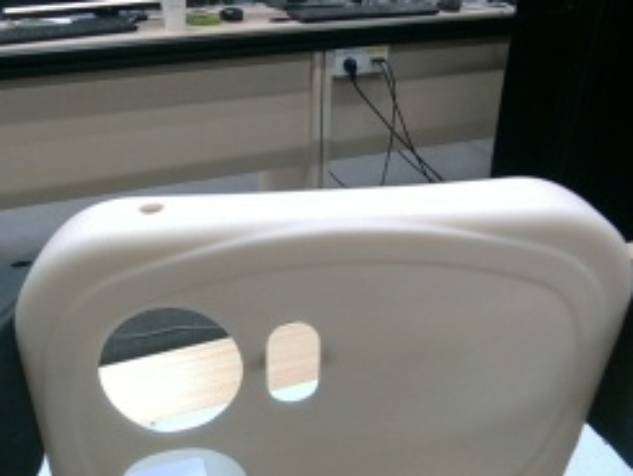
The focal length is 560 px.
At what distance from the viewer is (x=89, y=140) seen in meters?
1.497

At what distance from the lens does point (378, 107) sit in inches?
67.47

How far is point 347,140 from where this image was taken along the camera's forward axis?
5.792ft

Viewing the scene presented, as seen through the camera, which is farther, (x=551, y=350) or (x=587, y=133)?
(x=587, y=133)

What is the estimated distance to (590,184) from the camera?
4.737ft

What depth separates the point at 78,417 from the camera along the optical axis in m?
0.073

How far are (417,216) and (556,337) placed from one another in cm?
2.8

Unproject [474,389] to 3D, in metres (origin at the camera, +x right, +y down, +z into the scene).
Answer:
(0.022, 0.022, 0.082)

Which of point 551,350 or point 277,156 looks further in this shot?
point 277,156

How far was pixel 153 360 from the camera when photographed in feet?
1.535

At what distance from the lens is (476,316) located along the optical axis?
7.8 cm

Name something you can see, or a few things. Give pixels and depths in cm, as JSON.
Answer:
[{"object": "case", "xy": [406, 311], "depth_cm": 7.5}]

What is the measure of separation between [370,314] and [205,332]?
155.4 centimetres

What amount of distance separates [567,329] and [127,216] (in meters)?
0.062

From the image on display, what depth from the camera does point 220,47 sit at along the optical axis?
137.1 centimetres

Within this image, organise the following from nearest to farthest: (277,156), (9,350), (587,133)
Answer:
(9,350), (587,133), (277,156)

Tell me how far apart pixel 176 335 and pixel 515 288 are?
156.5 cm

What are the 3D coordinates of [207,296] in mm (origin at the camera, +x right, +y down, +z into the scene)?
(-14, 7, 70)
